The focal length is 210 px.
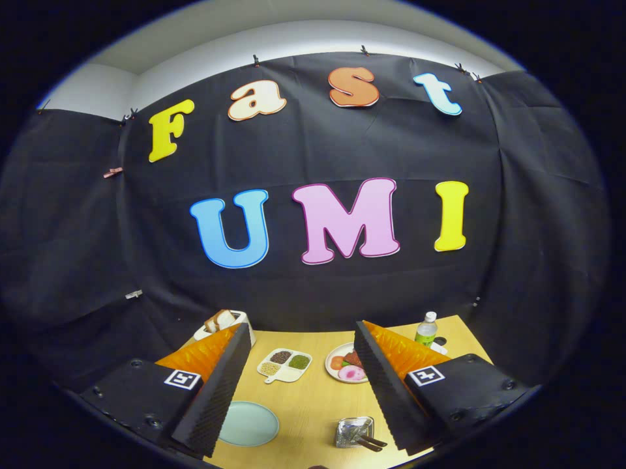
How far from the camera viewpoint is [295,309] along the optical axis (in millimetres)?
817

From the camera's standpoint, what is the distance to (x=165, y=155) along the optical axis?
0.72 metres

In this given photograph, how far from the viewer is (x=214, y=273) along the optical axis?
0.81 m

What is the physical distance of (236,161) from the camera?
724 millimetres

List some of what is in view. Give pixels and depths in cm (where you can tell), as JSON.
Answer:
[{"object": "pale blue plate", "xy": [248, 423]}, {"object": "toaster", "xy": [248, 324]}, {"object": "wooden table", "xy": [312, 404]}, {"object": "divided snack dish", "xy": [284, 365], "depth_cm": 57.6}, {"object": "wire cutlery holder", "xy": [354, 431]}, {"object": "food plate", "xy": [347, 365], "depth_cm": 54.3}]

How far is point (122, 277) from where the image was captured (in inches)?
28.88

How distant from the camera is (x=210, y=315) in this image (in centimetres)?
85.5

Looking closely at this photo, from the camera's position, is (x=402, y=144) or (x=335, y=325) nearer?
(x=402, y=144)

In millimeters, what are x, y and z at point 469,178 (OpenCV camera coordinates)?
(652, -277, 688)

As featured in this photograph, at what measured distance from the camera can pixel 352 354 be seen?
1.933 ft

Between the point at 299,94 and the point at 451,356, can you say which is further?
the point at 299,94

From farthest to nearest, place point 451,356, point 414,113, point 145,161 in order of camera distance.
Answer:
point 145,161 → point 414,113 → point 451,356

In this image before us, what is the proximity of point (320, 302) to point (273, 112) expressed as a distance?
0.87m

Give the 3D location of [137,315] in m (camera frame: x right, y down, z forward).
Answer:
(-0.918, 0.480, 0.760)

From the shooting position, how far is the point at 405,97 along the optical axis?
2.126ft

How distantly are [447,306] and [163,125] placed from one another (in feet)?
5.36

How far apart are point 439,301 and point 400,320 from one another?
0.20 meters

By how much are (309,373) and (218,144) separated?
993mm
